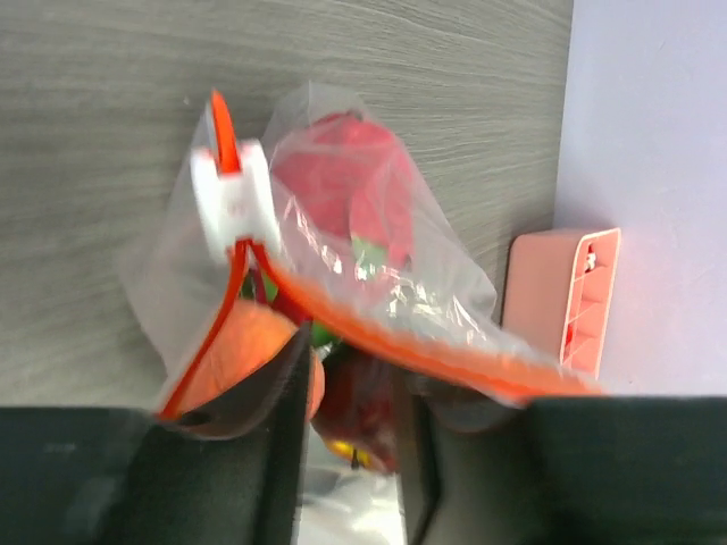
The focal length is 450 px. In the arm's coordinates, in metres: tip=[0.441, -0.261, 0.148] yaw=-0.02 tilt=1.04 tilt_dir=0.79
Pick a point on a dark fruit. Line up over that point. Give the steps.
Dark fruit: at (356, 414)
Where the gripper would land: (169, 278)
Gap right in the image ≈ 0.059 m
Gap up in the image ≈ -0.075 m
Image right, in the arm's axes = (cos(yaw), sin(yaw)) = (cos(-0.02), sin(-0.02)) = (1.000, -0.020)
Image up, in the arm's axes = (-sin(yaw), cos(yaw)) = (0.020, 1.000)
Move = gap right × image right + gap up × image up = 0.059 × (1.000, -0.020) + (-0.075) × (0.020, 1.000) = (0.057, -0.076) m
Goal = tip + move = (0.441, -0.261) + (0.057, -0.076) = (0.498, -0.337) m
Length of the move = √(0.057² + (-0.076)²) = 0.095 m
Lined up to begin with (within 0.02 m)? 0.095 ≥ 0.02, so no
